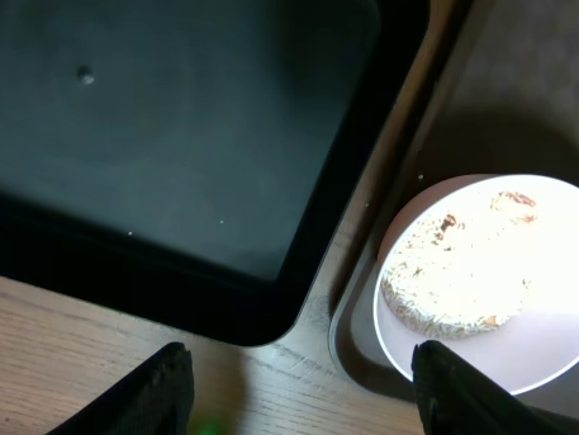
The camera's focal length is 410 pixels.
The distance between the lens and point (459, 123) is 8 in.
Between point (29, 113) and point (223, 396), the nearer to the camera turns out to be point (29, 113).
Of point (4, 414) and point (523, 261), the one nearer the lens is point (523, 261).
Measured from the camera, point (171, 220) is 9 in away.
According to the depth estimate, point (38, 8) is 7 in from the camera.
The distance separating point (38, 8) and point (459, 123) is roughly 8 in.
